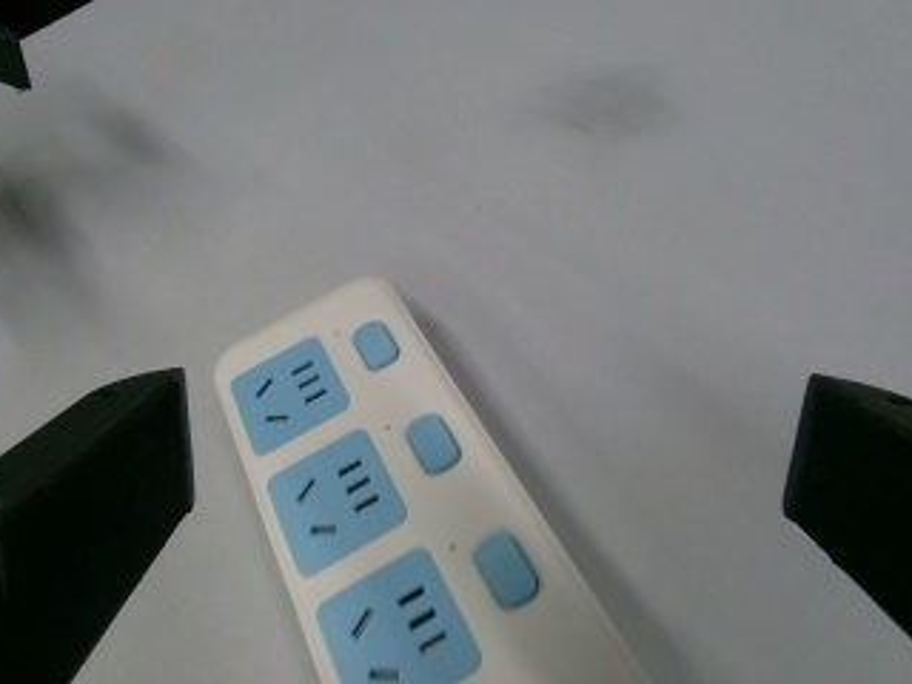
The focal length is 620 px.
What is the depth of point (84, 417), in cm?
7.7
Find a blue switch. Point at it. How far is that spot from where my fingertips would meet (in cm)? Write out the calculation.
Where the fingertips would meet: at (472, 377), depth ~ 11.2 cm
Blue switch: at (505, 568), depth ~ 16.0 cm
Forward = object depth - fingertip depth = 16.0 - 11.2 = 4.8 cm
Right of the fingertips ~ 1.2 cm
Down from the fingertips ~ 5.2 cm
Straight-line distance = sqrt(forward**2 + right**2 + down**2) = sqrt(4.8**2 + 1.2**2 + 5.2**2) = 7.2 cm
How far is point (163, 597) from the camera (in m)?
0.207
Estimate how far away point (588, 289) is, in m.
0.237
